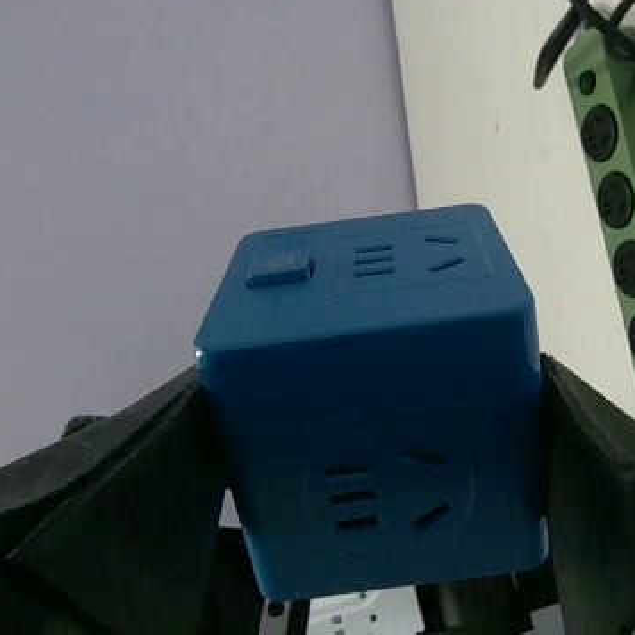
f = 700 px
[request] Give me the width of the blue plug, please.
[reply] 56 mm
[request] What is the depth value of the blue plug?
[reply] 116 mm
